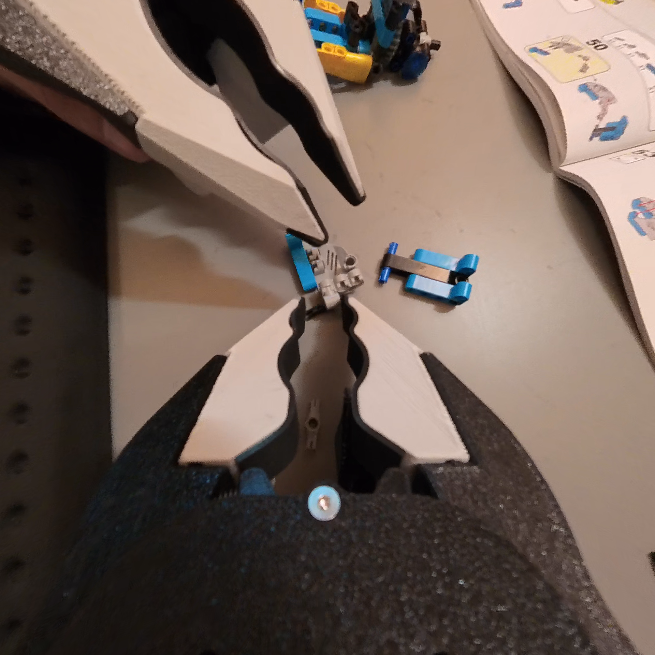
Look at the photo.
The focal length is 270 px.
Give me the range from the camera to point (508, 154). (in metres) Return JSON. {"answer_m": 0.170}
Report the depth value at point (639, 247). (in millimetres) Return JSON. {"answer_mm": 144}
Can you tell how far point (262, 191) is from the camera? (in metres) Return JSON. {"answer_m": 0.092}
